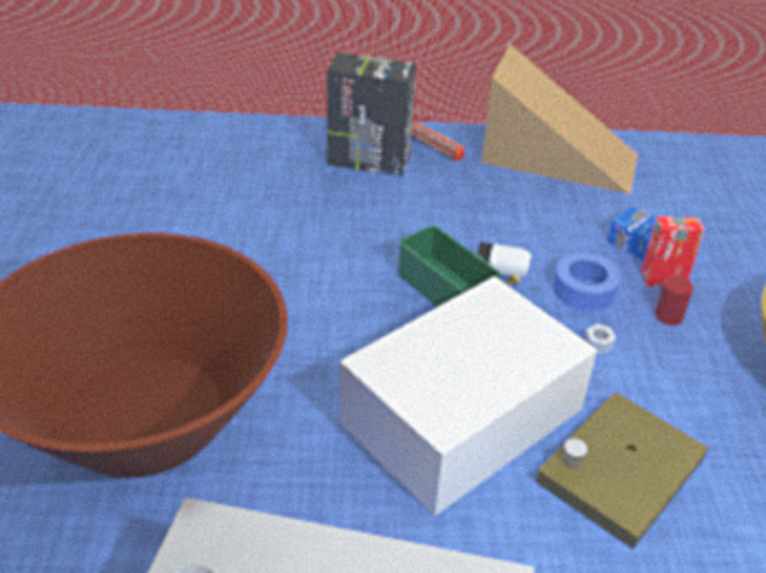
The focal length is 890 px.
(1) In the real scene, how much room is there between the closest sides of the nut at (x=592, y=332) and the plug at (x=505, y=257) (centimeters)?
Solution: 8
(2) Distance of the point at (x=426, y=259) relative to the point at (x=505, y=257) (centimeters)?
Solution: 7
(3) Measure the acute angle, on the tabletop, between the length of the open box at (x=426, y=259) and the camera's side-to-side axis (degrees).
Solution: 51
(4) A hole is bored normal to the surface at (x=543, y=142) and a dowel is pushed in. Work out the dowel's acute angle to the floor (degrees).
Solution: 0
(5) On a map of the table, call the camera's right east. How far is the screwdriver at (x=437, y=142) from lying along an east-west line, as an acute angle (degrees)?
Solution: 45
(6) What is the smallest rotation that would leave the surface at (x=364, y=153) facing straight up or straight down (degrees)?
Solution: 90
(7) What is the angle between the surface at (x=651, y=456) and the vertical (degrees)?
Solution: 90
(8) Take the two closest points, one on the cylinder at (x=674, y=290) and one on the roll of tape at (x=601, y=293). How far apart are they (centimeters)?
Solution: 3
